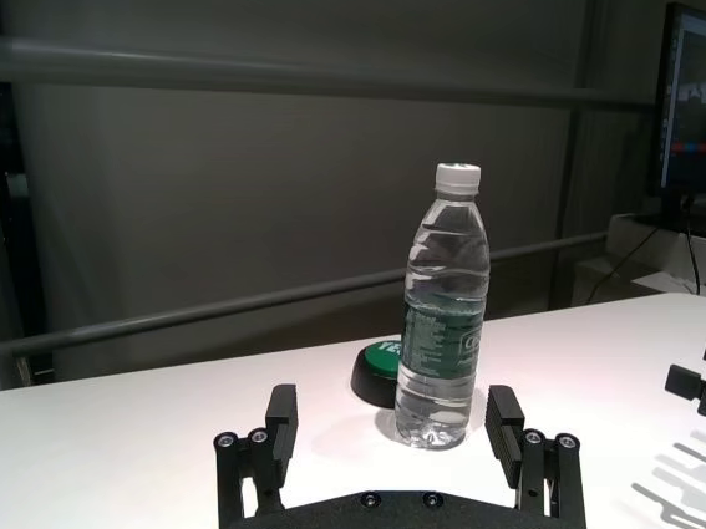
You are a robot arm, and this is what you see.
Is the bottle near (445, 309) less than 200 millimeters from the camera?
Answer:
nope
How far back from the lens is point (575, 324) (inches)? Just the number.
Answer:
25.4
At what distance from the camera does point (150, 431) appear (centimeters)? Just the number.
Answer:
40.5
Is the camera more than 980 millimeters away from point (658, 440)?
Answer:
nope
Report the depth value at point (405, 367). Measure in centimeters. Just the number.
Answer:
38.5
